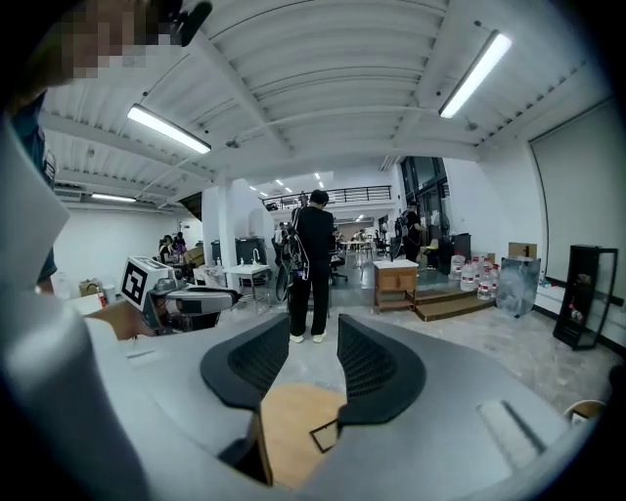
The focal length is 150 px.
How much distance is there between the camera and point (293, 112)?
1.525 metres

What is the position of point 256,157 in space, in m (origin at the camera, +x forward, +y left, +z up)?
(2.576, 1.086, 1.762)

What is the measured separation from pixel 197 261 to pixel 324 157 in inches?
149.57

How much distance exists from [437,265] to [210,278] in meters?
5.095

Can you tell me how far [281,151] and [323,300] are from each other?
2373mm

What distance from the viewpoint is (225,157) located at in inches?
92.97

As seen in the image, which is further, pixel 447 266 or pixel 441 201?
pixel 441 201

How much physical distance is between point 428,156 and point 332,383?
369.0 centimetres

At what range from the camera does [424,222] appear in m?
4.836

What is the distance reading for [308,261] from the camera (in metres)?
1.546

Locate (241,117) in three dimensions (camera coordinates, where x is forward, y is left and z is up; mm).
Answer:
(1486, 937, 1704)

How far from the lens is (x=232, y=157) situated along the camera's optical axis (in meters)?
2.418

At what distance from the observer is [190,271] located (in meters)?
3.101

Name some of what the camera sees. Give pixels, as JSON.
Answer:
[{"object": "table", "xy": [285, 431]}]

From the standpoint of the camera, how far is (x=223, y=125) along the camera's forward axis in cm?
154.8

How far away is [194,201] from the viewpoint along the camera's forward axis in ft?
12.197

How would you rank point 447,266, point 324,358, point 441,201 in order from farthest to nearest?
point 441,201 > point 447,266 > point 324,358
